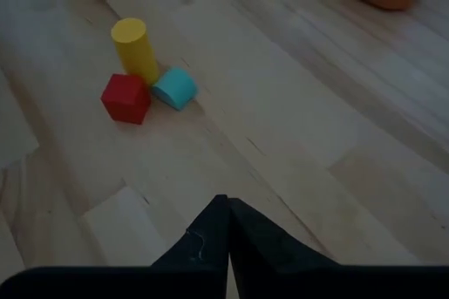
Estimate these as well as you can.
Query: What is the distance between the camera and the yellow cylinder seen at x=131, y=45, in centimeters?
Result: 22.6 centimeters
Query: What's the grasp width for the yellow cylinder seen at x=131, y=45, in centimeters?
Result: 2.9 centimeters
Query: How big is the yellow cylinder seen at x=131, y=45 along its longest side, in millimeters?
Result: 55 millimeters
